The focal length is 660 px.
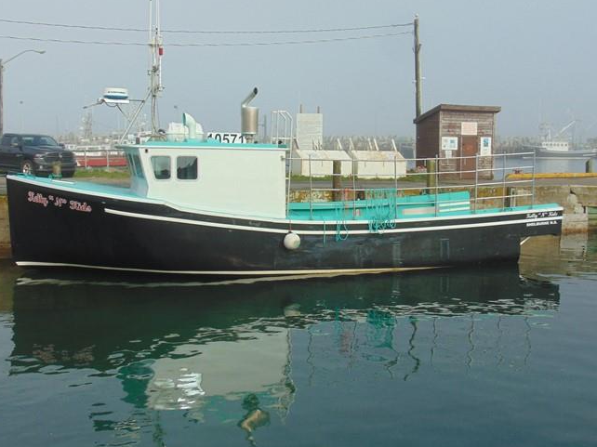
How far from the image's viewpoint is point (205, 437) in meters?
6.80

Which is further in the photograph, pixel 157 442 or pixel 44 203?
pixel 44 203

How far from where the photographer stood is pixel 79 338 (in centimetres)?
1021

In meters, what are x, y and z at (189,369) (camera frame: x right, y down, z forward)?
(-1.46, 1.96, 8.89)

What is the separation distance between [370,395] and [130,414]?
9.07ft

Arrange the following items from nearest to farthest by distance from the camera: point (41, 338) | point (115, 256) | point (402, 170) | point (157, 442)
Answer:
point (157, 442), point (41, 338), point (115, 256), point (402, 170)

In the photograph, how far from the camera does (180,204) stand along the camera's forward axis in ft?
43.4

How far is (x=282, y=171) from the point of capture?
1403 cm

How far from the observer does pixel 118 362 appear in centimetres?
913

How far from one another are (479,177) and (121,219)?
17.4 m

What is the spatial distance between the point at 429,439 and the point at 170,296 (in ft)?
23.5

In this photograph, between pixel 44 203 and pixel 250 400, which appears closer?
pixel 250 400

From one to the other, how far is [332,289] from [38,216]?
6.21 metres

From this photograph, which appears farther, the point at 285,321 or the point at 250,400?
the point at 285,321

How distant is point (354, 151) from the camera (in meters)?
29.8

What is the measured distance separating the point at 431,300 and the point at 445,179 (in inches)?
548

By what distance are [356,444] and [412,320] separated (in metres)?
4.98

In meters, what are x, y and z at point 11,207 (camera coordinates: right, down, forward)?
(-5.93, -0.33, 13.76)

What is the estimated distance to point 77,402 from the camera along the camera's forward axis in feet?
25.4

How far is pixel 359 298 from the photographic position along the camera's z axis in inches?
507

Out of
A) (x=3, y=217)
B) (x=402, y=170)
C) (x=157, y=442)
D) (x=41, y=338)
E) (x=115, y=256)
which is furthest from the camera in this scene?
(x=402, y=170)

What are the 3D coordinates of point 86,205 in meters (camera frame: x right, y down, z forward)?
(-4.18, -0.35, 13.10)

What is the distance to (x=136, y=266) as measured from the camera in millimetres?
13549
